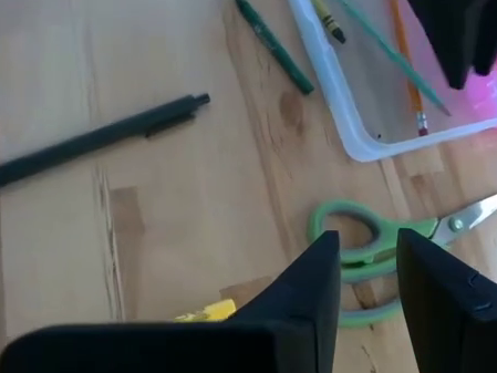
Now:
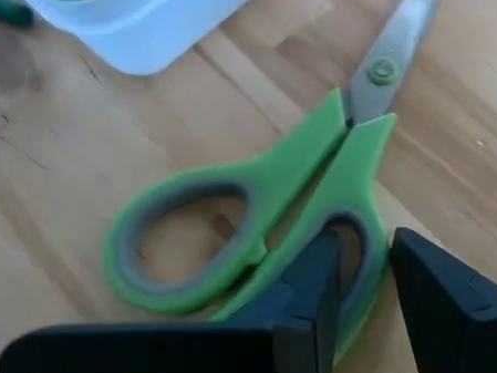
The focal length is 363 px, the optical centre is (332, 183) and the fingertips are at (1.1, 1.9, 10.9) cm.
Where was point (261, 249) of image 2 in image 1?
[371, 259]
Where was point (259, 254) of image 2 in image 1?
[369, 260]
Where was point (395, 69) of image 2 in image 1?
[463, 228]
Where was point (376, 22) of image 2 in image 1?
[462, 200]
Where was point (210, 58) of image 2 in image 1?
[382, 165]
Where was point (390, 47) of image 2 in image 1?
[465, 217]
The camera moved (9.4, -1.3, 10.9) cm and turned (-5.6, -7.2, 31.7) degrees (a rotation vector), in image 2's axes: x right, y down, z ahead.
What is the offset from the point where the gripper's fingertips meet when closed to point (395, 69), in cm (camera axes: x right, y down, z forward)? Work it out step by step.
Match in image 1: (463, 228)
Lens distortion: small
With the camera's turn undone = (463, 228) rotated by (5.6, 7.2, -31.7) degrees = (510, 103)
Disparity in x = 510 - 395 = 115 px
Pixels from centre = 510 - 332 = 178 px
Depth = (focal length * move right - pixels from centre * move ahead) / disparity = (363 * 9.4 - 178 * 10.9) / 115 = (3412.2 - 1940.2) / 115 = 1472 / 115 = 12.8 cm
Right of the camera = (x - centre x) * depth / focal length = (395 - 332) * 12.8 / 363 = 2.2 cm
Down from the camera = (y - centre y) * depth / focal length = (69 - 183) * 12.8 / 363 = -4.0 cm
From the fingertips = (right, down, depth) - fingertips = (2.2, -4.0, 12.8) - (1.1, 1.9, 10.9) = (1.1, -5.9, 1.9) cm
Between the fingers? no
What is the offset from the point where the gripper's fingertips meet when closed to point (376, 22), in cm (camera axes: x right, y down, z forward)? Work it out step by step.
Match in image 1: (462, 200)
Lens distortion: small
With the camera's turn undone = (462, 200) rotated by (5.6, 7.2, -31.7) degrees = (494, 78)
Disparity in x = 494 - 376 = 118 px
Pixels from centre = 494 - 332 = 162 px
Depth = (focal length * move right - pixels from centre * move ahead) / disparity = (363 * 9.4 - 162 * 10.9) / 118 = (3412.2 - 1765.8) / 118 = 1646.4 / 118 = 14.0 cm
Right of the camera = (x - centre x) * depth / focal length = (376 - 332) * 14.0 / 363 = 1.7 cm
Down from the camera = (y - centre y) * depth / focal length = (22 - 183) * 14.0 / 363 = -6.2 cm
From the fingertips = (right, down, depth) - fingertips = (1.7, -6.2, 14.0) - (1.1, 1.9, 10.9) = (0.6, -8.1, 3.1) cm
Between the fingers? no
